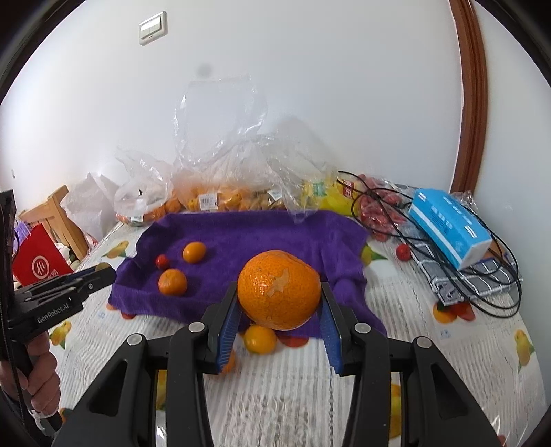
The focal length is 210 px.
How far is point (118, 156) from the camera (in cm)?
33.4
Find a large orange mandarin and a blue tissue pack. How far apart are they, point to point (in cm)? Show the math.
Large orange mandarin: pixel (278, 287), depth ≈ 9.8 cm
Blue tissue pack: pixel (458, 233), depth ≈ 23.6 cm
Gap in the image plane ≈ 27.1 cm
Depth gap = 23.6 − 9.8 = 13.8 cm
Distance = √(gap in the image plane² + depth gap²) = √(27.1² + 13.8²) = 30.4 cm
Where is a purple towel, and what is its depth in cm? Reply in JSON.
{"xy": [328, 241], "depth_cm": 33.1}
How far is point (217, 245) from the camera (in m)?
0.36
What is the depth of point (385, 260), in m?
0.30
